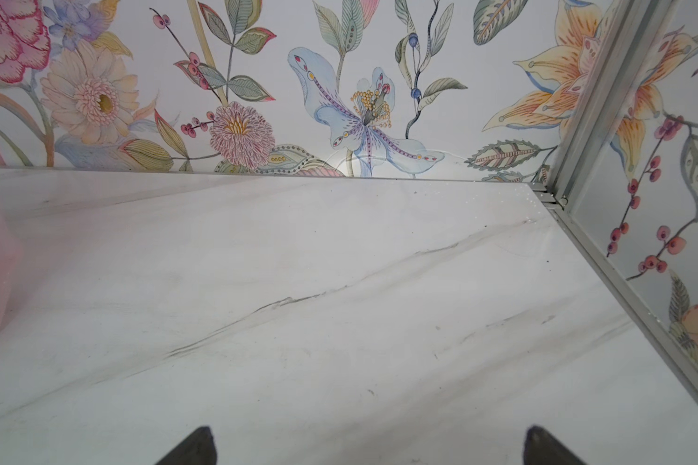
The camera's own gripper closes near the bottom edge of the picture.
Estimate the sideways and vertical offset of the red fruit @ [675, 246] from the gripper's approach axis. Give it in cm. 30.6 cm right and 3.4 cm down
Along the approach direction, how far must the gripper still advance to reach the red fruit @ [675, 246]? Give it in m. 0.216 m
